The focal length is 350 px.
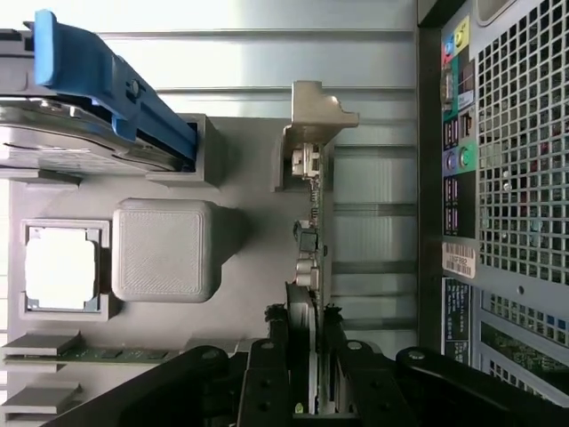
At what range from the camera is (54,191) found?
235 mm

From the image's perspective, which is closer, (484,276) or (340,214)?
(484,276)

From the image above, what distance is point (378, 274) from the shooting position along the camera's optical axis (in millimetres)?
241

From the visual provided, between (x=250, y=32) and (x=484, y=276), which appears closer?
(x=484, y=276)

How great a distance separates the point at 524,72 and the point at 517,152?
0.03 meters

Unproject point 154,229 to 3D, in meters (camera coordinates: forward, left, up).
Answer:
(0.094, 0.035, -0.003)

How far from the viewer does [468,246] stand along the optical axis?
194mm

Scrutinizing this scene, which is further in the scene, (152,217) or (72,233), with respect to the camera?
(72,233)

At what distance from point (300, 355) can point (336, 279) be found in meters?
0.11

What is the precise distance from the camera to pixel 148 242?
94 mm

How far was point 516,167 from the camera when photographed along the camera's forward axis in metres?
0.16

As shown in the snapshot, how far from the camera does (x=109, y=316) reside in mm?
225

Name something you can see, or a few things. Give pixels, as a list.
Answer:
- gpu (308, 236)

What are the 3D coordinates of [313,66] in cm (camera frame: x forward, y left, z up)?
(23.9, -2.0, 10.4)

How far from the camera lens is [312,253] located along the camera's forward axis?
0.15m

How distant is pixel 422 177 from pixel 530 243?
87mm

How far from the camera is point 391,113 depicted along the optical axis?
23.9 cm

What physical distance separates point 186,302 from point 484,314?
192mm
